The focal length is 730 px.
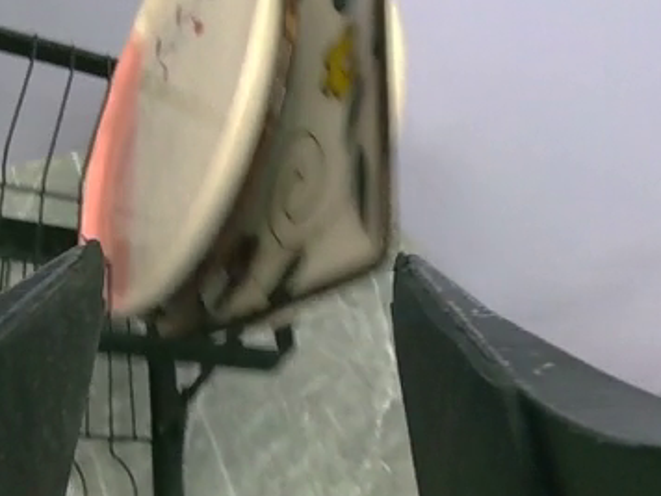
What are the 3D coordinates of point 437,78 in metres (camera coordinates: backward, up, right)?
(-0.847, 0.198, 0.124)

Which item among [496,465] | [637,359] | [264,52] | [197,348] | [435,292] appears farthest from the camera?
[637,359]

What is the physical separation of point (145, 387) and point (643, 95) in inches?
21.25

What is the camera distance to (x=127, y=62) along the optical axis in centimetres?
43.4

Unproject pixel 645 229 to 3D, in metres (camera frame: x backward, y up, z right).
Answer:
(-0.759, 0.020, 0.317)

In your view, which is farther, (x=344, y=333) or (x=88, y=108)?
(x=344, y=333)

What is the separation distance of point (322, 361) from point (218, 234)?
44.2 cm

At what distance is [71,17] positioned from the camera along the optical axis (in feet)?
1.91

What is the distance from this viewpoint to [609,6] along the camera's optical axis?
27.90 inches

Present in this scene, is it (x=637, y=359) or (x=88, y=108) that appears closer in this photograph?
(x=88, y=108)

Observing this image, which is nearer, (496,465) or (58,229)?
(496,465)

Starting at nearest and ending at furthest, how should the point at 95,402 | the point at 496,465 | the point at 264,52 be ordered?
1. the point at 496,465
2. the point at 264,52
3. the point at 95,402

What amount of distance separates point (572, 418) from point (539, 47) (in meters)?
0.75

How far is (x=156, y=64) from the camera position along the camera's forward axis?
1.299 ft

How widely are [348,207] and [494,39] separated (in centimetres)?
58.0

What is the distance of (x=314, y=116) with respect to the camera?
1.041ft

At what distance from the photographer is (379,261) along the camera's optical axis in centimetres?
24.9

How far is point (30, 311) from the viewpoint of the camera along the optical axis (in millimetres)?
104

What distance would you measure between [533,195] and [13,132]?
54.8cm

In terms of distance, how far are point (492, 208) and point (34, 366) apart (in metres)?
0.79

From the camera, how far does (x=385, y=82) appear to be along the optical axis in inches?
10.44

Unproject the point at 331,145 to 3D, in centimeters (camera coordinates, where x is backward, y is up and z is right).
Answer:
(-30.3, 4.3, 0.0)

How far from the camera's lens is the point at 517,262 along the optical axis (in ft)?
2.81
